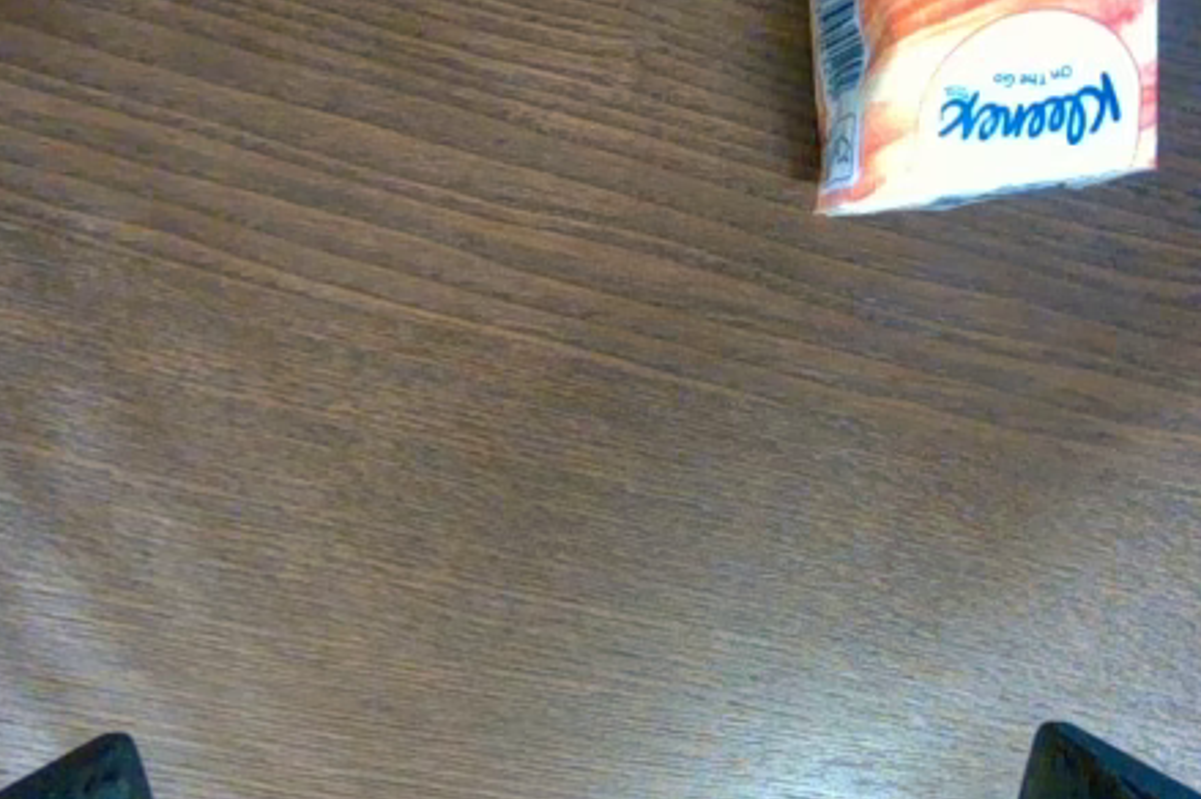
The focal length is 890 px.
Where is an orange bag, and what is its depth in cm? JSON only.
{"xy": [983, 64], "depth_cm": 14.0}
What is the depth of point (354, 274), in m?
0.179
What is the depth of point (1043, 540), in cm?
19.5
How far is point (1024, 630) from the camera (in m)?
0.200
